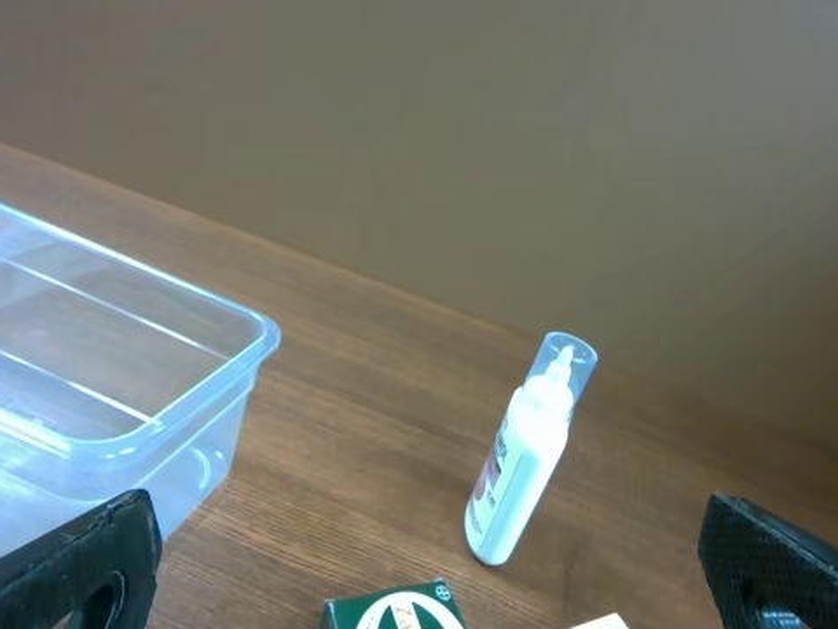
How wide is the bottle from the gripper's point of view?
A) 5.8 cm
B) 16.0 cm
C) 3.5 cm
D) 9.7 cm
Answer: C
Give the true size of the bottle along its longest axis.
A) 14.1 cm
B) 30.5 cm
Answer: A
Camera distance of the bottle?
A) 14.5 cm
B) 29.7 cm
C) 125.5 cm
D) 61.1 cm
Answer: B
